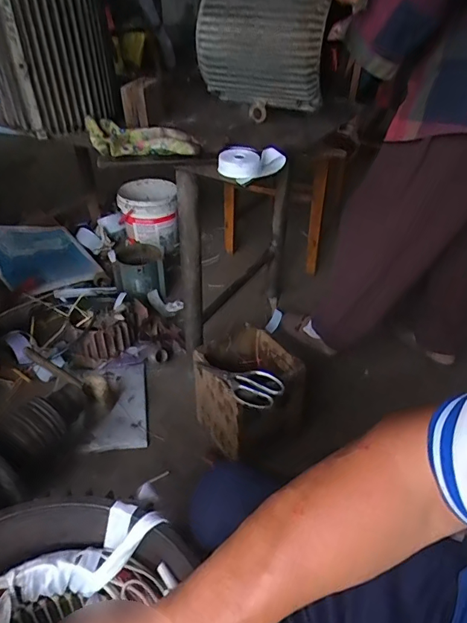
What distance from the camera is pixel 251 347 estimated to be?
1134 mm

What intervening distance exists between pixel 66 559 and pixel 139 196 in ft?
5.679

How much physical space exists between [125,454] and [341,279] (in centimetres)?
96.8

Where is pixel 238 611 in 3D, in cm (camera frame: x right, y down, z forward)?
(0.4, 20.7, 30.9)

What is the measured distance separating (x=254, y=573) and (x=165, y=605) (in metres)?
0.074

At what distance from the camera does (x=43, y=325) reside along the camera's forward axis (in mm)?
1475

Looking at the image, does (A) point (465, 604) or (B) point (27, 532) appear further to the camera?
(B) point (27, 532)

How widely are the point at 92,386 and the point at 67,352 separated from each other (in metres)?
0.266

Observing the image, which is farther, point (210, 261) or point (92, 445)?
point (210, 261)

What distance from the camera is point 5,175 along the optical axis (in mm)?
1891

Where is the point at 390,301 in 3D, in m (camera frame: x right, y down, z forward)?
(0.539, -0.034, 1.533)

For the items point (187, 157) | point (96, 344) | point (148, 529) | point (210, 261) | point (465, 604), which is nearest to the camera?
point (465, 604)

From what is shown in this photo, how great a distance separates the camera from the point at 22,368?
4.241 feet

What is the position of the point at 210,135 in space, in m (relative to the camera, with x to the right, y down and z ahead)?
(-0.060, -0.451, 1.146)

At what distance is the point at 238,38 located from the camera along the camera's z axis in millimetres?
1052

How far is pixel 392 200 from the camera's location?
113.4cm

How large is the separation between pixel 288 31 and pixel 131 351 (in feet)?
3.047

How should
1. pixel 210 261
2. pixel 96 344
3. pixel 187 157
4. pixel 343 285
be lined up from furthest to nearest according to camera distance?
pixel 210 261
pixel 343 285
pixel 96 344
pixel 187 157

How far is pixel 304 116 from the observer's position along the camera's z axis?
1.061 meters

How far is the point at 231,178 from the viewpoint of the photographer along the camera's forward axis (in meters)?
0.807

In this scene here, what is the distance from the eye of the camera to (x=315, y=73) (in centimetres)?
93.6

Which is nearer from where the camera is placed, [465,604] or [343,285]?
[465,604]

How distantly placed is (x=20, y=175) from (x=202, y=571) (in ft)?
6.462
